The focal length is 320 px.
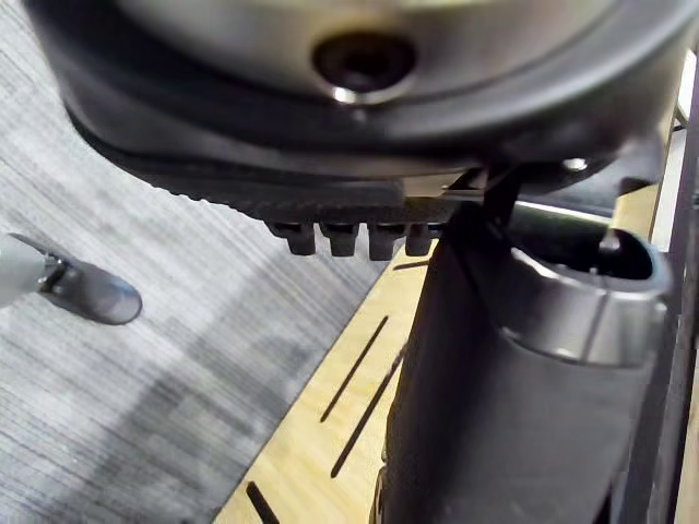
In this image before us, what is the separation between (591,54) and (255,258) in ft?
2.19

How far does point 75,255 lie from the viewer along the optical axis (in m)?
0.51

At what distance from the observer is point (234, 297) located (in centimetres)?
63.5

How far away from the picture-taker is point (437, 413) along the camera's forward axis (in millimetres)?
60

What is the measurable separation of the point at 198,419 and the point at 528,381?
2.252 feet

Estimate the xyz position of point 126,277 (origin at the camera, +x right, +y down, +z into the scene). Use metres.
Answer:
(-0.397, -0.004, 0.542)

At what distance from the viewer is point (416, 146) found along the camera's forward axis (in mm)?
49

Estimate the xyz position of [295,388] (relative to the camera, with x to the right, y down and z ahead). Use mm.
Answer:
(-149, 232, 700)

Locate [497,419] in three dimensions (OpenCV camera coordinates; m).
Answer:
(0.021, 0.022, 0.052)

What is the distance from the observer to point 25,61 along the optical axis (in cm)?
47.8

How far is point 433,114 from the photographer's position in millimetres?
46

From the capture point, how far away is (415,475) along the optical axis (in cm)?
6.5

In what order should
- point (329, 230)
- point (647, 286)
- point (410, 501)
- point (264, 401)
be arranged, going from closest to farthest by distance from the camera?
point (647, 286)
point (410, 501)
point (329, 230)
point (264, 401)

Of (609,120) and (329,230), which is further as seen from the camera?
(329,230)

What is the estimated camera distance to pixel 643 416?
8.24 inches

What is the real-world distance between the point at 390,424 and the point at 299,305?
642mm

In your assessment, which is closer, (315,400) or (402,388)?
(402,388)

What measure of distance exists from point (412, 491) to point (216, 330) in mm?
626

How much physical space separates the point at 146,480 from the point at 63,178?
51.5 centimetres

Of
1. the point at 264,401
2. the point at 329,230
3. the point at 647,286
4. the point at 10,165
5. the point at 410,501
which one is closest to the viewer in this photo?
the point at 647,286

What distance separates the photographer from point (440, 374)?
5.9 centimetres

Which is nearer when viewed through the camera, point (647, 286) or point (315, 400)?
point (647, 286)

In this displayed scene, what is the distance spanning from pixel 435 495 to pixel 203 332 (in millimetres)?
630
